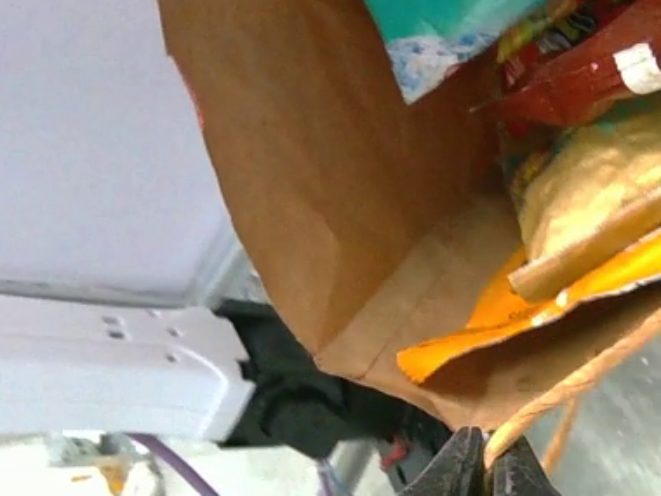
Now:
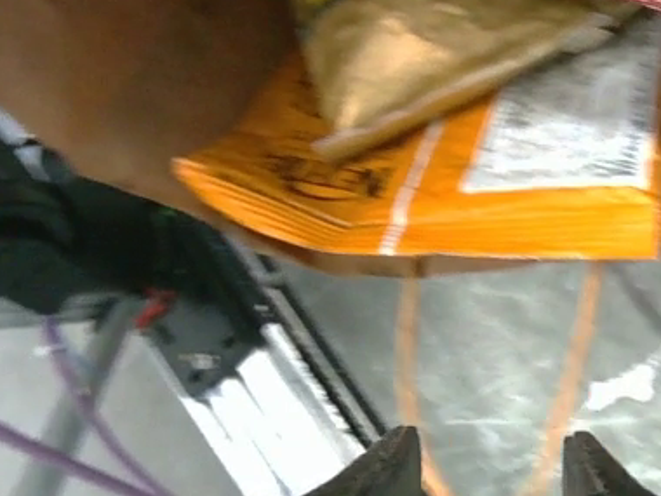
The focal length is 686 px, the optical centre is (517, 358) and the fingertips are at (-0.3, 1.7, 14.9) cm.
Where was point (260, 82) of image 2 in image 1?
[486, 282]
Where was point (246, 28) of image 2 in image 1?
[482, 249]
